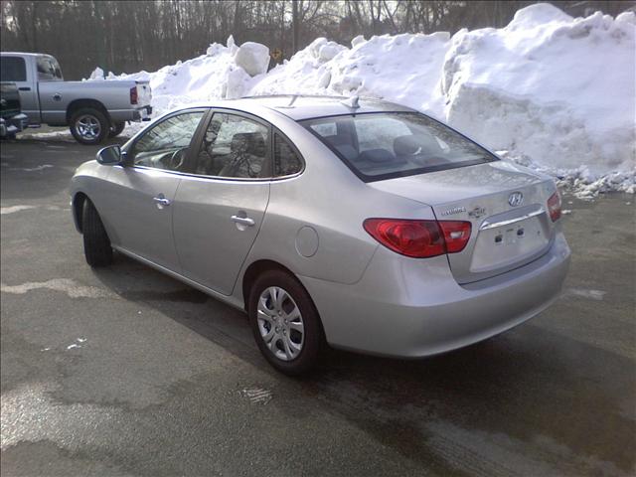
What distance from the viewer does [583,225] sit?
20.1ft

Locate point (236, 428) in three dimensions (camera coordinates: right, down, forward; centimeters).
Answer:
(-41, 95, 289)

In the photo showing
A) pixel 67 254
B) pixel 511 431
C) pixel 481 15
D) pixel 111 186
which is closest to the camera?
pixel 511 431

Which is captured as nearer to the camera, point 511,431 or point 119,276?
point 511,431

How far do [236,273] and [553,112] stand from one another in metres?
7.07

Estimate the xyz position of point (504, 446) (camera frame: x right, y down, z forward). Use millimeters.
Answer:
(858, 958, 2672)

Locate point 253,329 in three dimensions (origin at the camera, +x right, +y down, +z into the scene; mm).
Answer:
(-385, 547, 3490)

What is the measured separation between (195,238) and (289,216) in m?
0.95

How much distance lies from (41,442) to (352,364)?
5.59 feet

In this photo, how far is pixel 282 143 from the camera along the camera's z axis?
11.1 feet

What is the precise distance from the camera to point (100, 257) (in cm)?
513

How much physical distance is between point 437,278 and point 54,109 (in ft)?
41.8

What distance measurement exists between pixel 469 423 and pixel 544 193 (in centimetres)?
133

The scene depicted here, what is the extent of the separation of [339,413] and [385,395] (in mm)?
309

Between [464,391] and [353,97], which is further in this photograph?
[353,97]

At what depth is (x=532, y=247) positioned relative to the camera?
3.14m

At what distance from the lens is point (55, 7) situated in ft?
99.1

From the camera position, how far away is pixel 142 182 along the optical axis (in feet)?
14.1

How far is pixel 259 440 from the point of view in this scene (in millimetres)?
2789

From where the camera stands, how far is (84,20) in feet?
96.9

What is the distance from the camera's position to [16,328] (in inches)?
161

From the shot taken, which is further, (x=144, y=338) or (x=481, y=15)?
(x=481, y=15)

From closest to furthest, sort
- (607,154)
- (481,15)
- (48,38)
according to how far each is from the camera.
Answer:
(607,154) → (481,15) → (48,38)
